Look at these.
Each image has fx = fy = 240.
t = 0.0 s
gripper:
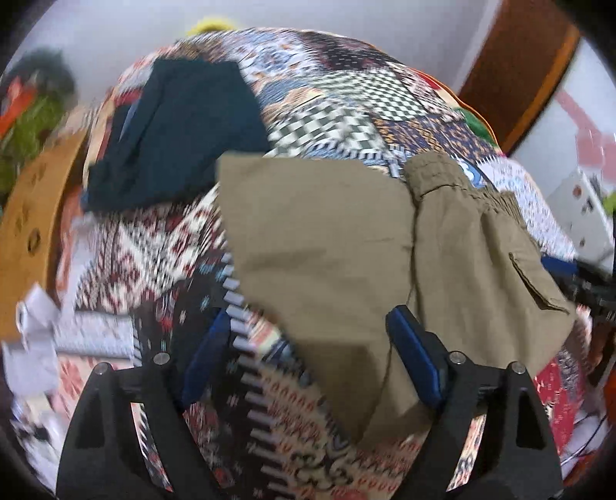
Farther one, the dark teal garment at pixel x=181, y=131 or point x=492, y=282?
dark teal garment at pixel x=181, y=131

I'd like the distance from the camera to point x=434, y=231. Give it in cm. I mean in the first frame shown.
13.8

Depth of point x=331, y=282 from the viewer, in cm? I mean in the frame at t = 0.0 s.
12.4

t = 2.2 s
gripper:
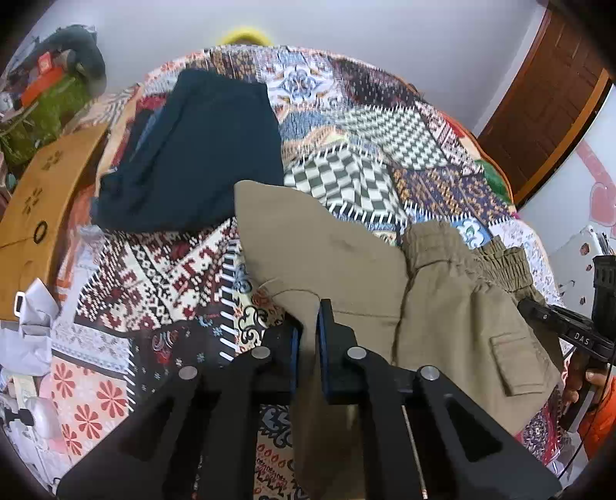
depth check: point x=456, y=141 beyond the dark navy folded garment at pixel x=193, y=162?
yes

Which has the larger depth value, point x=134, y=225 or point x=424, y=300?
point x=134, y=225

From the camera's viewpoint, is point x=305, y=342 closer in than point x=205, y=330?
yes

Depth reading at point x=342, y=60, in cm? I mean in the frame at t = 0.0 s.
45.7

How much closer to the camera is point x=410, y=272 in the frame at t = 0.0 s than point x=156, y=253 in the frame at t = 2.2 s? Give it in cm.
12.9

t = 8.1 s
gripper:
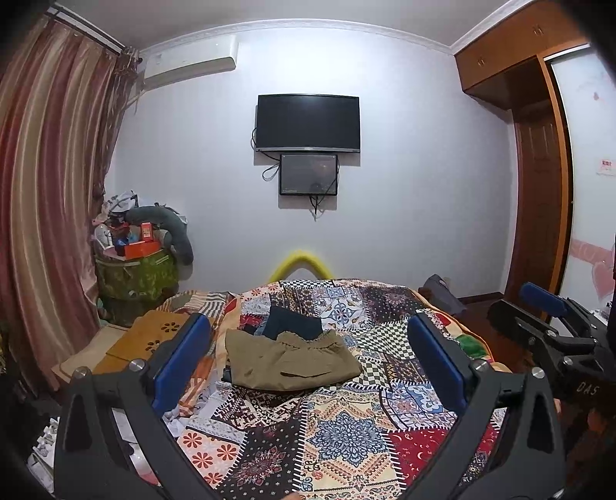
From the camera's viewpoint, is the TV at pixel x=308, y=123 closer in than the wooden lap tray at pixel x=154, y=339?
no

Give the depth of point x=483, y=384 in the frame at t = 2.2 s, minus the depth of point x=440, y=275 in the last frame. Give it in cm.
-178.6

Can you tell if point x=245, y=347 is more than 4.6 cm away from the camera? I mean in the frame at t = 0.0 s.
yes

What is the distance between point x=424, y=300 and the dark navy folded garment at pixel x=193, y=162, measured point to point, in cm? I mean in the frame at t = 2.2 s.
29.9

